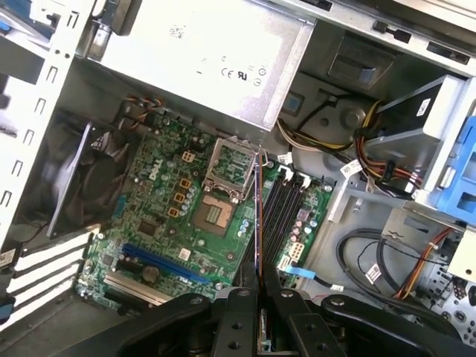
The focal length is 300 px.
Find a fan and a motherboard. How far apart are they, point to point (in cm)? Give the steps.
Fan: pixel (83, 163), depth: about 22.1 cm
Motherboard: pixel (177, 236), depth: about 35.1 cm
Difference in the image plane: about 9.0 cm
Depth difference = 35.1 - 22.1 = 13.0 cm
Straight-line distance = sqrt(difference in the image plane^2 + depth difference^2) = sqrt(9.0^2 + 13.0^2) = 15.8 cm
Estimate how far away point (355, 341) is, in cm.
10.0
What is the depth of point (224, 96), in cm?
20.0
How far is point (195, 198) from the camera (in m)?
0.35
